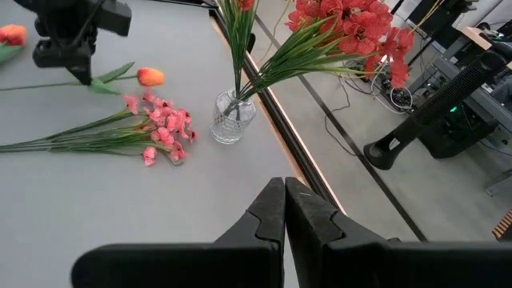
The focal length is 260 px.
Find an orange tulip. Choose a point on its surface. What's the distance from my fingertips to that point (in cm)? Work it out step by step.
Where the fingertips would meet: at (285, 190), depth ≈ 10.9 cm
Orange tulip: at (150, 77), depth ≈ 46.5 cm
Ahead = object depth - fingertip depth = 46.5 - 10.9 = 35.6 cm
Right of the fingertips ≈ -21.2 cm
Down from the fingertips ≈ -14.4 cm
Total distance = √(ahead² + right² + down²) = √(35.6² + (-21.2)² + (-14.4)²) = 43.9 cm
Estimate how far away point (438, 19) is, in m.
2.931
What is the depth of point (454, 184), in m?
2.432
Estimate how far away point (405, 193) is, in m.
2.086
